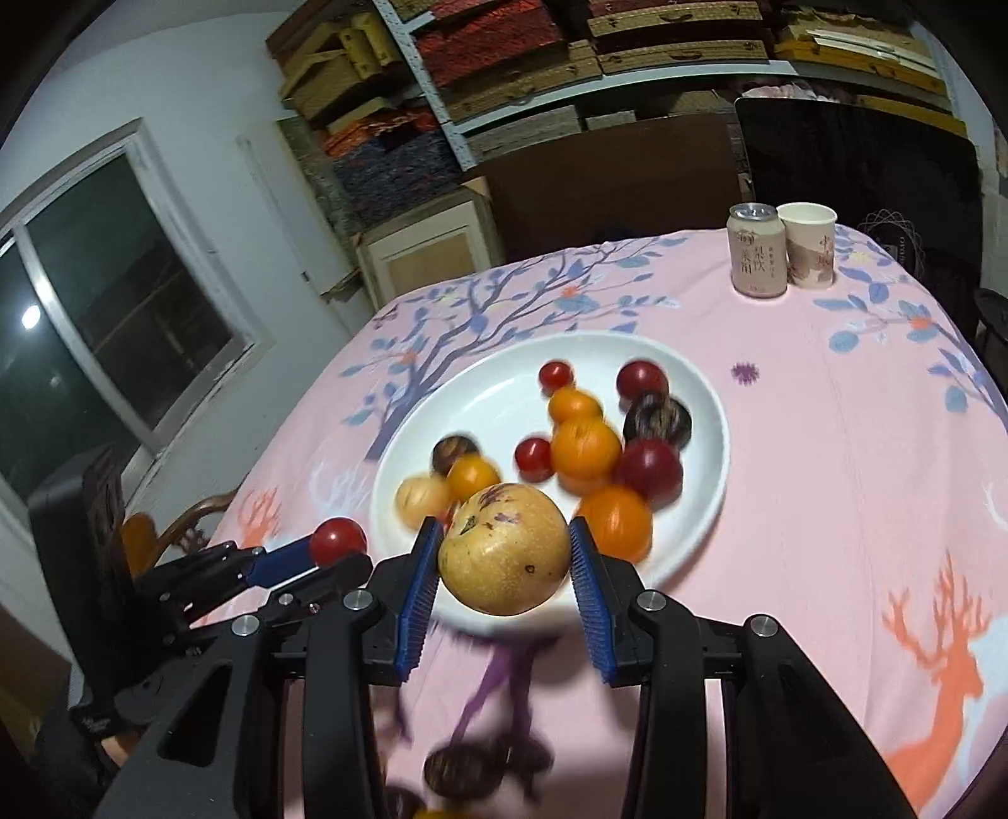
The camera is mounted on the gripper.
- If this photo were mirrored horizontally, would the paper cup appear to the left or right of the yellow speckled fruit seen at (504,558)?
- Left
- If a fog effect that thickens with distance were added to this image, which of the paper cup or the yellow speckled fruit seen at (504,558) would look more washed out?
- The paper cup
- A puck slides from the paper cup horizontally toward the left border of the image. Will it go over the image's central vertical line?
- Yes
- With two side-by-side cameras at this spot, which would have the smaller pixel offset between views: the paper cup or the yellow speckled fruit seen at (504,558)?
- The paper cup
